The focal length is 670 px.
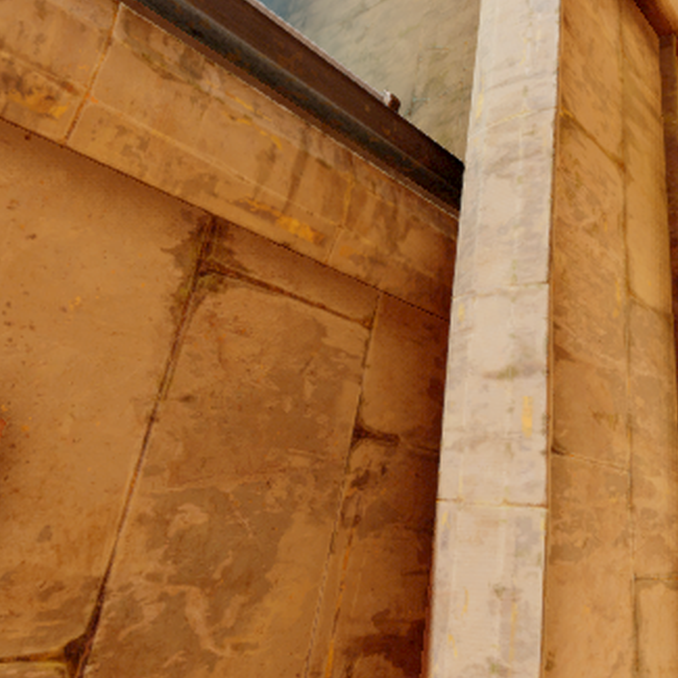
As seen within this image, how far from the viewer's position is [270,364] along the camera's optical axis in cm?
183

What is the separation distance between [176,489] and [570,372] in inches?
43.8

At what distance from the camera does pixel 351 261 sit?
189 cm

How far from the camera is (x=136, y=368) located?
1589 mm

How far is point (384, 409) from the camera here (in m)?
2.11

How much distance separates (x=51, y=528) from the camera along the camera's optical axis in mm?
1488

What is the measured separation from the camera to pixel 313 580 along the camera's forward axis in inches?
76.2

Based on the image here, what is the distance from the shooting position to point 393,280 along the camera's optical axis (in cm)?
201

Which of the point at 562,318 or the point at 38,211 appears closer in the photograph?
the point at 38,211

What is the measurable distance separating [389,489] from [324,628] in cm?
40

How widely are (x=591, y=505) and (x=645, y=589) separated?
1.43 feet

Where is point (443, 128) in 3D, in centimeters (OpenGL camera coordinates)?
(66, 133, -399)

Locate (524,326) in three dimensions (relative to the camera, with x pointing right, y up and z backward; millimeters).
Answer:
(529, 39, -1837)

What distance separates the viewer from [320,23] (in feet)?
17.9

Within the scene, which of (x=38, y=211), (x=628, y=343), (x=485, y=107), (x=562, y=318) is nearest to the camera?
(x=38, y=211)

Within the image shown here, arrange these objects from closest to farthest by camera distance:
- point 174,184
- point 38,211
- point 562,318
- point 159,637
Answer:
point 38,211 < point 174,184 < point 159,637 < point 562,318

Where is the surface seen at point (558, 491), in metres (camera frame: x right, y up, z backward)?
(0.61, -0.41, -1.83)

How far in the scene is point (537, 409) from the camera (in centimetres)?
175

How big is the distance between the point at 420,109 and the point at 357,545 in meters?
3.04

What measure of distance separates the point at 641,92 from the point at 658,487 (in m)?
1.67

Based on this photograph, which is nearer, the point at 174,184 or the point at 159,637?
the point at 174,184

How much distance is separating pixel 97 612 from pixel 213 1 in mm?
1405

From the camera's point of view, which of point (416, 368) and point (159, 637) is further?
point (416, 368)
